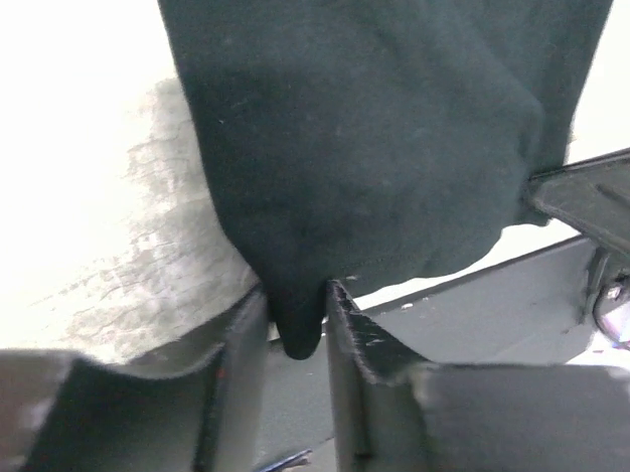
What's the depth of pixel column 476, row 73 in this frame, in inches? About 6.5 inches from the camera.
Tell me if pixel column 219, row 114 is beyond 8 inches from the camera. nope
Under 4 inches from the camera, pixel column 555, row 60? nope
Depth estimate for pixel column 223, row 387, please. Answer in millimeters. 74 millimeters.
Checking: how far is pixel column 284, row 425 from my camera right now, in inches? Somewhere near 7.1 inches.
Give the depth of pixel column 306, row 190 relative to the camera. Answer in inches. 5.6 inches from the camera.
